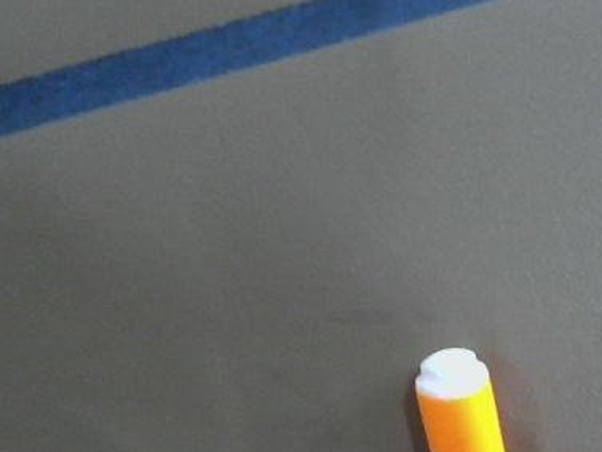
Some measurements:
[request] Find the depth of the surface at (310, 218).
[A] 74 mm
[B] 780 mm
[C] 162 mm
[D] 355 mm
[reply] C
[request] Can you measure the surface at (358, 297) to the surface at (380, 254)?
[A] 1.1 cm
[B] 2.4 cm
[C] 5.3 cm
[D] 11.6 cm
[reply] A
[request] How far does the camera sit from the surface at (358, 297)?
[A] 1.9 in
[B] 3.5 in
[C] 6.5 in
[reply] C
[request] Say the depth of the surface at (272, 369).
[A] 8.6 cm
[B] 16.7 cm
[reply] B
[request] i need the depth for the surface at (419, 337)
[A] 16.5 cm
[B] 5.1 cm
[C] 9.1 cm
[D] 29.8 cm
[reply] A
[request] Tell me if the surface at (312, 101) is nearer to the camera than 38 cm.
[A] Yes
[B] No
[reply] A
